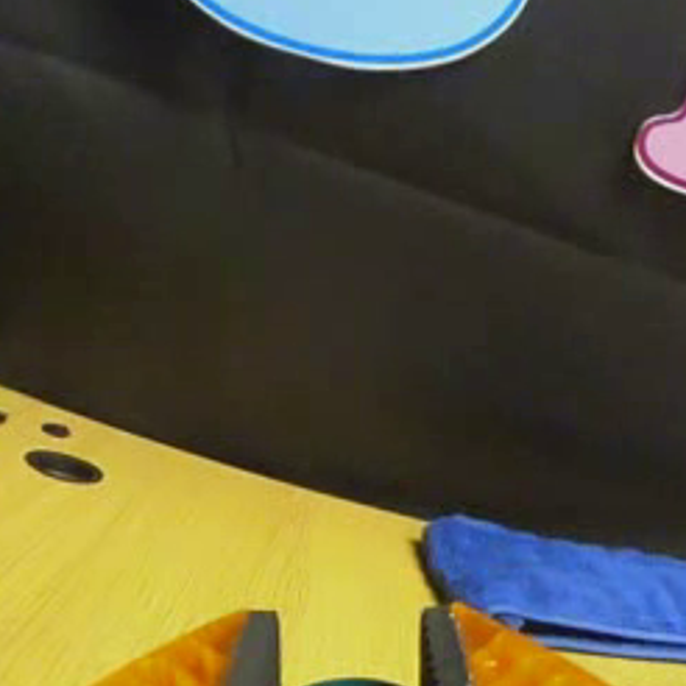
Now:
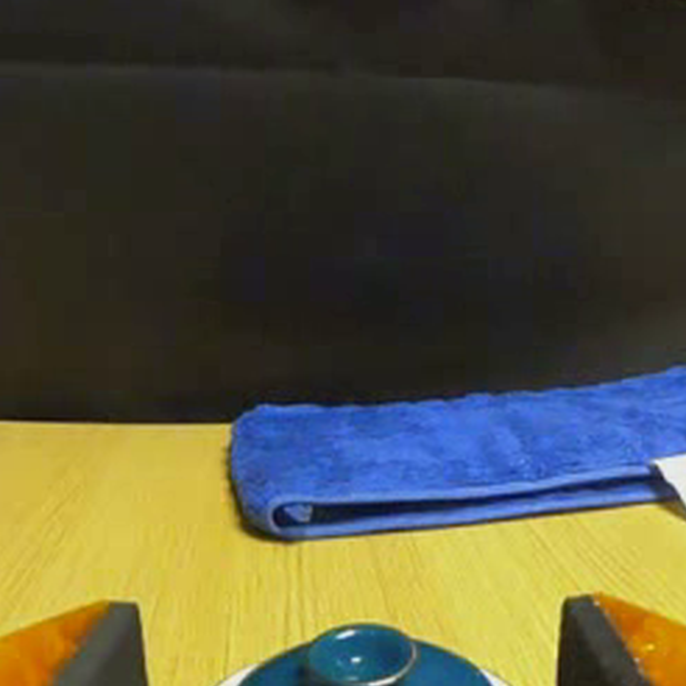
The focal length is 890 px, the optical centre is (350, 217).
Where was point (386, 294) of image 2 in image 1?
[586, 450]
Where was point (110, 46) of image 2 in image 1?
[450, 180]
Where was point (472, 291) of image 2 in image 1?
[654, 466]
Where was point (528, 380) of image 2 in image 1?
[662, 548]
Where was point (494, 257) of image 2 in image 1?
[683, 444]
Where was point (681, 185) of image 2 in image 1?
out of view
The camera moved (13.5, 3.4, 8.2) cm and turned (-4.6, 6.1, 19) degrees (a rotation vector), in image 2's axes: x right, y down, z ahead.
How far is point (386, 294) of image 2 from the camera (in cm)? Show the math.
Same point in image 1: (586, 450)
Lens distortion: too large to triangulate
Estimated depth ≈ 59.2 cm
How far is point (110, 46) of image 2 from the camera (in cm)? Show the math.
Same point in image 1: (450, 180)
Lens distortion: too large to triangulate
Estimated depth ≈ 53.8 cm
